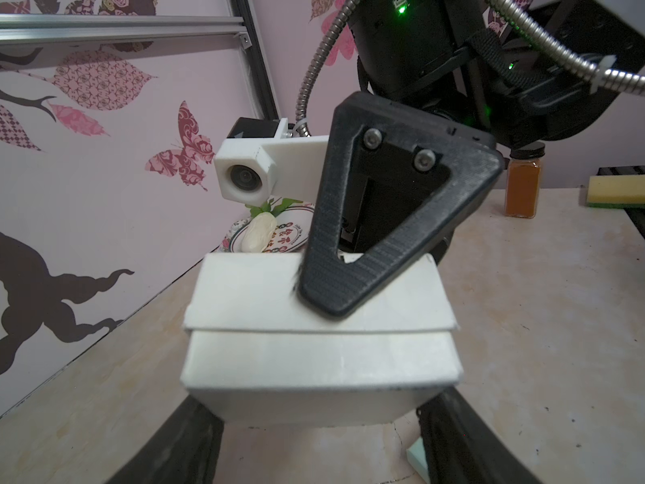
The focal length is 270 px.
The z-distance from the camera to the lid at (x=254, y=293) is 77 mm.
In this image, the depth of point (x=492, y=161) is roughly 91 mm.
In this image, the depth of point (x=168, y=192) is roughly 547 mm.
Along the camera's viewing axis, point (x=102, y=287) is 467 mm out.
